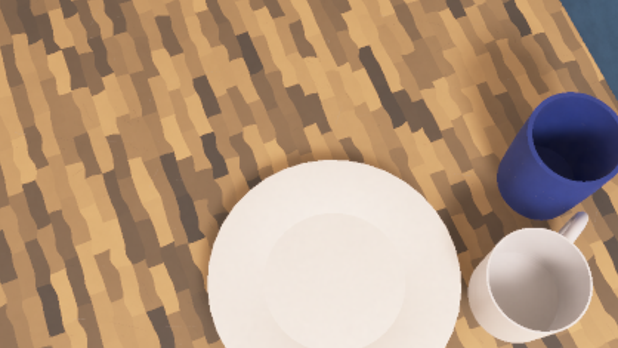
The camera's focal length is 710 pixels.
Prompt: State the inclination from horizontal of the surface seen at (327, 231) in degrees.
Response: 0

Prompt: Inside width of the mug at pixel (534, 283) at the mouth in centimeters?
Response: 7.6

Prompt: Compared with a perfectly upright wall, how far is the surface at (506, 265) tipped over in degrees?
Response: 90

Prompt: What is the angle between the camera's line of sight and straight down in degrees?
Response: 21

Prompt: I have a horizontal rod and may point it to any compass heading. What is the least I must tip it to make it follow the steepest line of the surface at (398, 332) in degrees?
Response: 21

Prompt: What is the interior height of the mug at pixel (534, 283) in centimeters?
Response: 6.1

